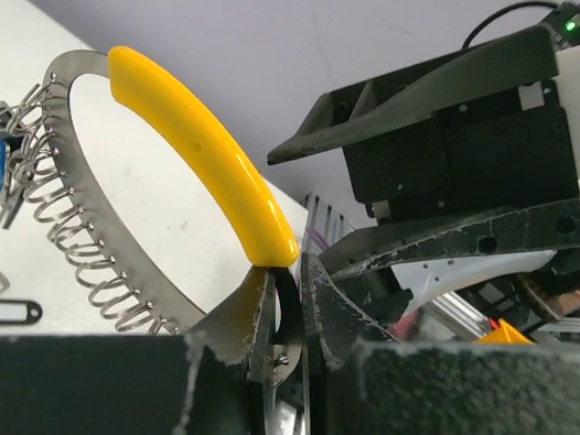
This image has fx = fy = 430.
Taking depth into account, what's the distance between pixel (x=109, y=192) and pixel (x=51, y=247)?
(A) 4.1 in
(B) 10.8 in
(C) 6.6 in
(A)

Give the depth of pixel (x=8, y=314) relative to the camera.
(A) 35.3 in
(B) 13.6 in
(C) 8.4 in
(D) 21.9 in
(B)

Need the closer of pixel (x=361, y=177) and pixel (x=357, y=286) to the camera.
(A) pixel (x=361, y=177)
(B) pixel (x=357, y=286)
(A)

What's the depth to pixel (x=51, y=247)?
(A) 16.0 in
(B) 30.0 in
(A)

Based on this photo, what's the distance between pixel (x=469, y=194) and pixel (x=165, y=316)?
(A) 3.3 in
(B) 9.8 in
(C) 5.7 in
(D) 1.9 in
(C)

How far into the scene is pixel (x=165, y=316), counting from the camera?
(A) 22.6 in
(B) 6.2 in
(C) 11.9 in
(B)

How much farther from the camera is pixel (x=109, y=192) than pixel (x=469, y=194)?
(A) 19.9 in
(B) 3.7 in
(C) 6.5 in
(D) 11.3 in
(D)

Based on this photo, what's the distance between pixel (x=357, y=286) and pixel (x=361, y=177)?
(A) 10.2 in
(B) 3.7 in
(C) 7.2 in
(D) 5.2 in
(A)

